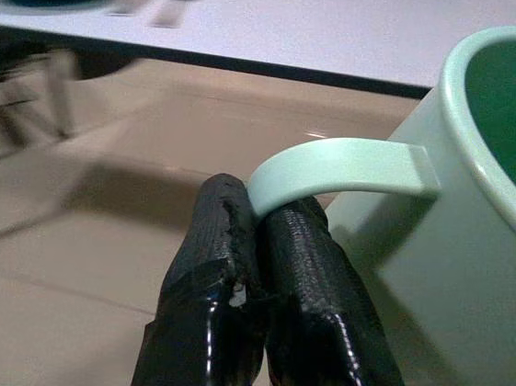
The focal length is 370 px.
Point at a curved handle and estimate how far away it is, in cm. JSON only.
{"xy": [340, 174], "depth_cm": 7.2}
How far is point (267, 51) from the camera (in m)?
0.385
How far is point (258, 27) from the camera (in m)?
0.441
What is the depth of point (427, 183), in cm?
7.1
